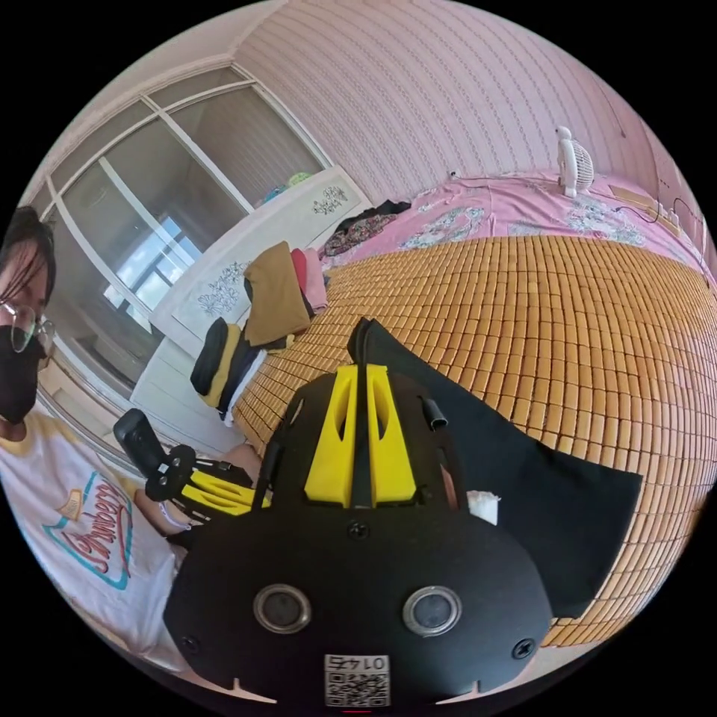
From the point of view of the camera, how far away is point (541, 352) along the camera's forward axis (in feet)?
0.902

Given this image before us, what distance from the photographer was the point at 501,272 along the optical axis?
418 millimetres

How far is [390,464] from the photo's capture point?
0.217 ft

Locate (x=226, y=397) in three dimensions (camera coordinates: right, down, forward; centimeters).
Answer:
(-51.9, 12.4, 72.0)

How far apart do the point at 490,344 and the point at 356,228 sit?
1.111 m

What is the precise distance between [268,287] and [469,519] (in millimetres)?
807

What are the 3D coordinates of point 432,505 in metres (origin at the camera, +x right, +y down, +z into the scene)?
(0.022, 0.042, 0.053)

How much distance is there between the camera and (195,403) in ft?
3.742

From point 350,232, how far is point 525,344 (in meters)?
1.173

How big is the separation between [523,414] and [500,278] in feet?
1.096

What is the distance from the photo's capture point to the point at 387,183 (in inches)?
54.16

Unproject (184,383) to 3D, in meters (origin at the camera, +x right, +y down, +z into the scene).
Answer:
(-1.120, 0.112, 1.069)

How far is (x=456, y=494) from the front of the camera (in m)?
0.055

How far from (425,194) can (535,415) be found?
1557 mm

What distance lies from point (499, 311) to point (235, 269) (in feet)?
4.344

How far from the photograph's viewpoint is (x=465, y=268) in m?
0.491

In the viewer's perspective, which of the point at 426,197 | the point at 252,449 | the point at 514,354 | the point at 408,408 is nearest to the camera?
the point at 408,408

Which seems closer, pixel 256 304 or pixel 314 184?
pixel 256 304

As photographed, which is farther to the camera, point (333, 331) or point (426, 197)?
point (426, 197)

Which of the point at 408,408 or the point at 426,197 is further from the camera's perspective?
the point at 426,197

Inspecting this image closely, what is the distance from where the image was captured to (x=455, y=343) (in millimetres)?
386

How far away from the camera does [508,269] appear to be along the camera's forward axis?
16.10 inches

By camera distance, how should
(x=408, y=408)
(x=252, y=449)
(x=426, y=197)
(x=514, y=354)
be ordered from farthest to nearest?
(x=426, y=197) > (x=252, y=449) > (x=514, y=354) > (x=408, y=408)
